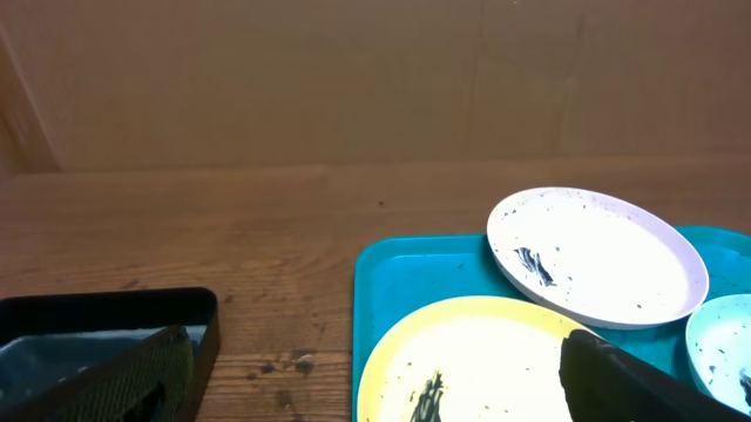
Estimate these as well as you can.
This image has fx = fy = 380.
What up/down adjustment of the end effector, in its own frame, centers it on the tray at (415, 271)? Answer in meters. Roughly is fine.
down: 0.14 metres

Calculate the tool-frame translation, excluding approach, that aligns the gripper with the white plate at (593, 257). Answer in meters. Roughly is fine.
right: 0.21 metres / down: 0.13 metres

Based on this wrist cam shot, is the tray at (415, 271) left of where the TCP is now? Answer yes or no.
no

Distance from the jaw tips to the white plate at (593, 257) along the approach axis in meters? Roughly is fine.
0.24 metres

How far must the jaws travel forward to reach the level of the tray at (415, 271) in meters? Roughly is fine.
0.24 metres

